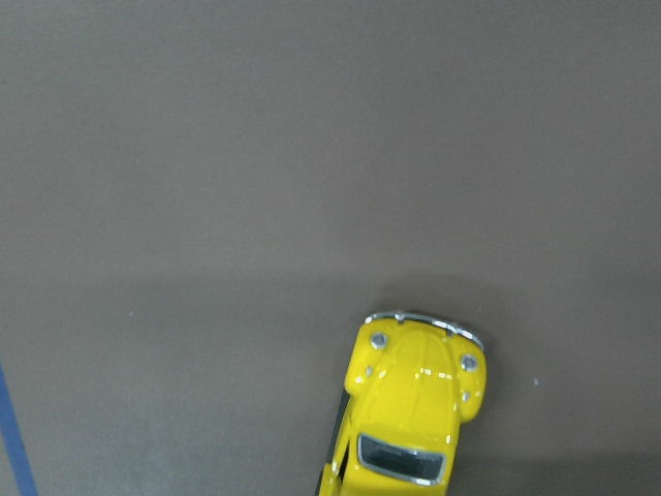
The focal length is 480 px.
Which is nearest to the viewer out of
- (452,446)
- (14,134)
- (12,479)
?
(452,446)

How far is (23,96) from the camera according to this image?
0.548 feet

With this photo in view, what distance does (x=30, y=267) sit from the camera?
18.8 centimetres

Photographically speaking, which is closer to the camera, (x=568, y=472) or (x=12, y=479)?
(x=568, y=472)

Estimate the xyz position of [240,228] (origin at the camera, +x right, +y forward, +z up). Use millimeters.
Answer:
(-32, 172, 8)

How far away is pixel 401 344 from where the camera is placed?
0.152 meters

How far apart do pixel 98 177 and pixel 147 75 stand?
41 millimetres

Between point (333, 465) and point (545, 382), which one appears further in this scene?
point (545, 382)

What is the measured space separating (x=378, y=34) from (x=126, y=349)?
152 millimetres

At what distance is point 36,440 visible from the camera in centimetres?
21.5

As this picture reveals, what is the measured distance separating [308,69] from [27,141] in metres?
0.105

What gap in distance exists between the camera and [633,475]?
0.607ft

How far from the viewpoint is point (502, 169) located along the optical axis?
0.513 ft

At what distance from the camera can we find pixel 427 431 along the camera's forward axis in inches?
5.63

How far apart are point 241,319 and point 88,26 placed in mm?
113

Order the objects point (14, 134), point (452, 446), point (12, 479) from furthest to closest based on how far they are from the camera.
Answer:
point (12, 479) > point (14, 134) > point (452, 446)

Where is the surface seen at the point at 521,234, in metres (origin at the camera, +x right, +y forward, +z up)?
(0.064, 0.162, 0.005)

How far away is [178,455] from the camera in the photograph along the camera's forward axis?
209 millimetres

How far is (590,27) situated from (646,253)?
75 millimetres

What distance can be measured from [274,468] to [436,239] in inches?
4.77

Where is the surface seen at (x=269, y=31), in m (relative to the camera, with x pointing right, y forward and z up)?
(-0.019, 0.150, 0.069)

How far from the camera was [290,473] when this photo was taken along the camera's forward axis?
8.07 inches

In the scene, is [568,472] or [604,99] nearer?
[604,99]
